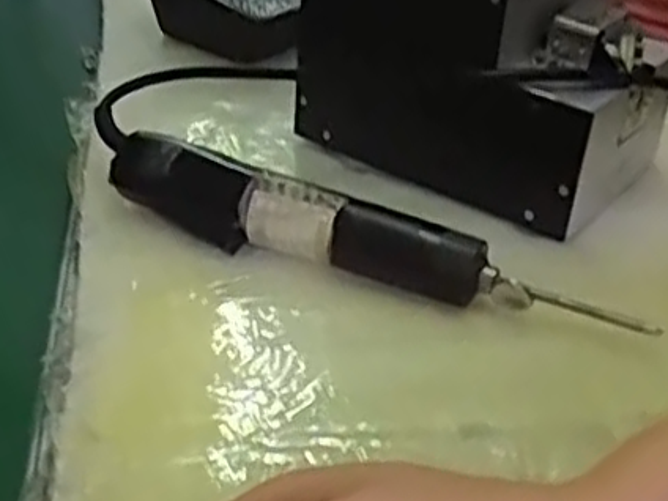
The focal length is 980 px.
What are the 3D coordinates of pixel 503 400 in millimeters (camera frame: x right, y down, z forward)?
(72, 64, 419)

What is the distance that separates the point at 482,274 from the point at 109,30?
418 mm

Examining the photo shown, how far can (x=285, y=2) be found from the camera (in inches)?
27.01

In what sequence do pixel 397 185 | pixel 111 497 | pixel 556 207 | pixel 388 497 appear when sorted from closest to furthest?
1. pixel 388 497
2. pixel 111 497
3. pixel 556 207
4. pixel 397 185

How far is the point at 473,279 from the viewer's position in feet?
1.504

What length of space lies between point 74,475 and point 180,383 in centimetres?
6.7

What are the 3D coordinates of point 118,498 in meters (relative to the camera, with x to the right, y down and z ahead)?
(-0.079, 0.091, 0.358)

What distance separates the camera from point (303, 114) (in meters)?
0.584

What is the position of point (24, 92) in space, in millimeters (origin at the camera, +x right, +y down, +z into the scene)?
(-282, -144, 891)

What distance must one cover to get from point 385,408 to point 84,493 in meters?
0.126

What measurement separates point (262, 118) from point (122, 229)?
0.640 feet

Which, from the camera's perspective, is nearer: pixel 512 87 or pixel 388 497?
pixel 388 497

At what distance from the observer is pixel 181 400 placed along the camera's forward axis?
1.332 ft

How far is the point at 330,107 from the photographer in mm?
552

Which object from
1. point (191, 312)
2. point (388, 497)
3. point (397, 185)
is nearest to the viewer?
point (388, 497)

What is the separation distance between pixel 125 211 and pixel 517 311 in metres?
0.209

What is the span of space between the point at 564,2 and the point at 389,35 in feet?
0.315

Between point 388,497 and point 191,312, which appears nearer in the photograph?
point 388,497

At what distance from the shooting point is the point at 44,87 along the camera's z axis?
91.8cm

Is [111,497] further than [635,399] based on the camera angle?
No

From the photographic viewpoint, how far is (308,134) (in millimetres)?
594

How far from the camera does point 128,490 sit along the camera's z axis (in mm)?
363

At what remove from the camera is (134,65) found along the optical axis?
755 mm
